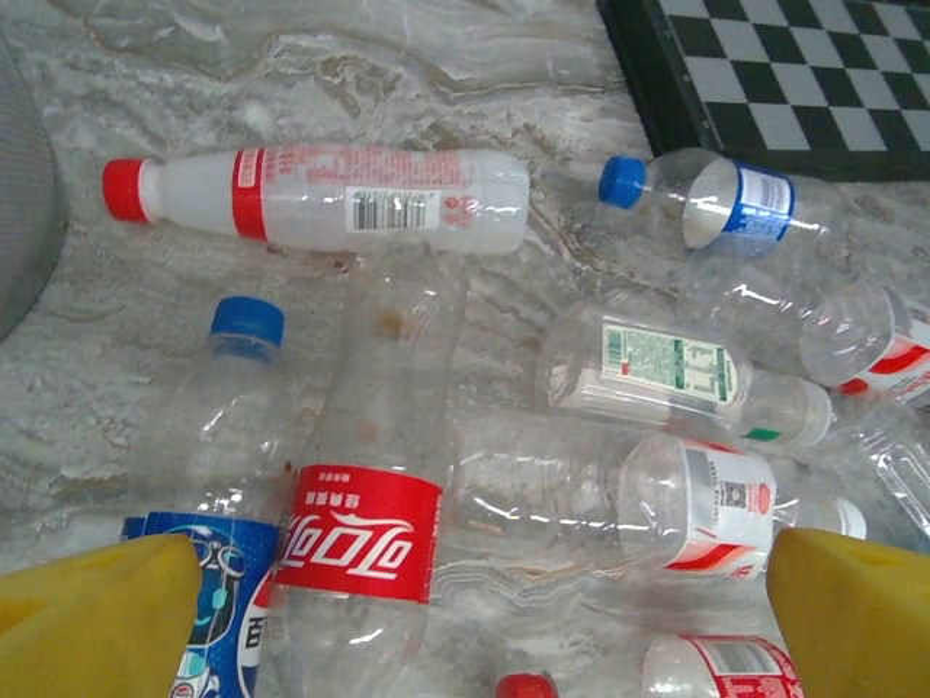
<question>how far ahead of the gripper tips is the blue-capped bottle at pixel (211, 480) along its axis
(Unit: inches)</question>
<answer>4.0</answer>
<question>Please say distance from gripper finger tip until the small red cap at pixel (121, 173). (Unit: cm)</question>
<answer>26.9</answer>
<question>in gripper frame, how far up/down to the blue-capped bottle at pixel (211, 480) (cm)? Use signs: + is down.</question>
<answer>6.5</answer>
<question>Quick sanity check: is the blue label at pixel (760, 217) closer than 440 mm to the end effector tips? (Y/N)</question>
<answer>Y</answer>
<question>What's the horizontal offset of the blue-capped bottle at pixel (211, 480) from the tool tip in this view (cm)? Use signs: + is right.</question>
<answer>-10.1</answer>
